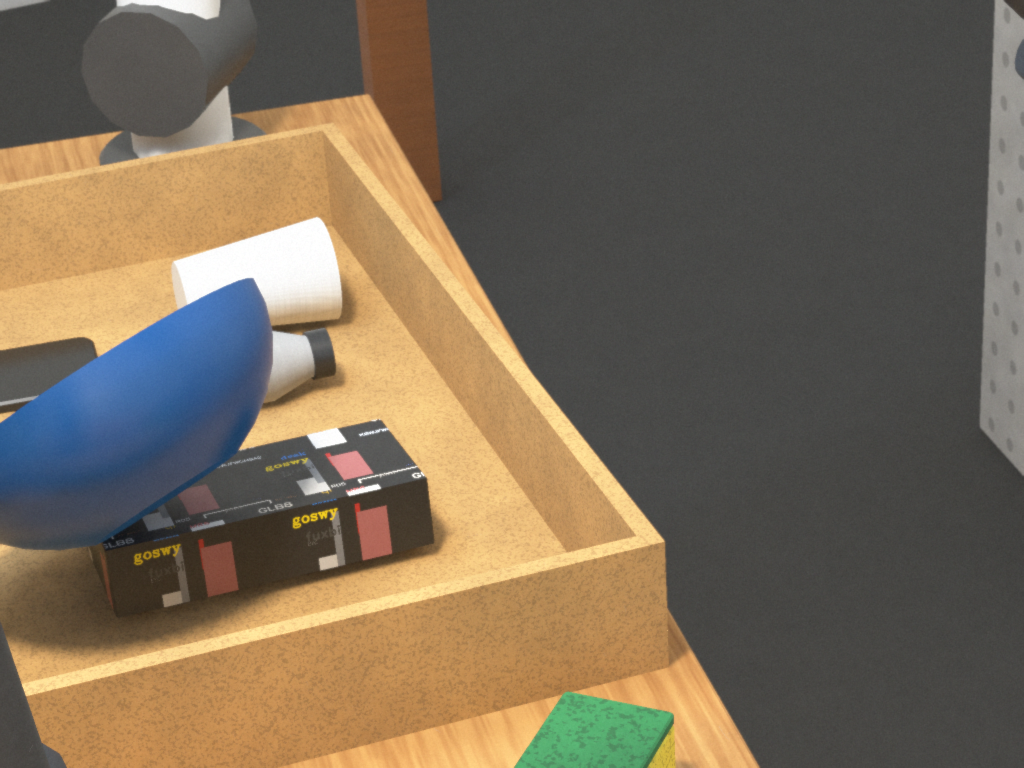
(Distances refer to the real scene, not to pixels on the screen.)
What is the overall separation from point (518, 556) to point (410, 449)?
0.454ft

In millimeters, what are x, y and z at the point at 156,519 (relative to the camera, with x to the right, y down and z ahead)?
(-189, 72, 1313)

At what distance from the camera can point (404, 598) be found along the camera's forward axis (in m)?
1.185

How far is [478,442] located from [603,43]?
111.14 inches

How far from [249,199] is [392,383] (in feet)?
0.810

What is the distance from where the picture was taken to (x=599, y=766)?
1121 mm

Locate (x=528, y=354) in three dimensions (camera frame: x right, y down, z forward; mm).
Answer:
(22, -38, 3226)

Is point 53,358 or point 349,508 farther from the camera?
point 53,358

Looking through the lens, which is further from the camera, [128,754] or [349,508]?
[349,508]

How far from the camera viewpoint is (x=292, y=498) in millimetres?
1322

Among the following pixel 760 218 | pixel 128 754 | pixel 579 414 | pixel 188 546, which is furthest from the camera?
pixel 760 218

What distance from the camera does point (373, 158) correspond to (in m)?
1.850

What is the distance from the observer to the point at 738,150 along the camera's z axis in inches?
148.53

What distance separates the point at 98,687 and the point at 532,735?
214 mm

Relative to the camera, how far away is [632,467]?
2.955 metres

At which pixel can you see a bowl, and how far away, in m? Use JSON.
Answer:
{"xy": [136, 423], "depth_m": 1.184}

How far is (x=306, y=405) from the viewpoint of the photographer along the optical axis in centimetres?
151.1

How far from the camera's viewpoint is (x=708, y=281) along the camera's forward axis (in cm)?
338.3

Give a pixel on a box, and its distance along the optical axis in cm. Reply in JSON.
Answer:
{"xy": [271, 519], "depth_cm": 130.8}
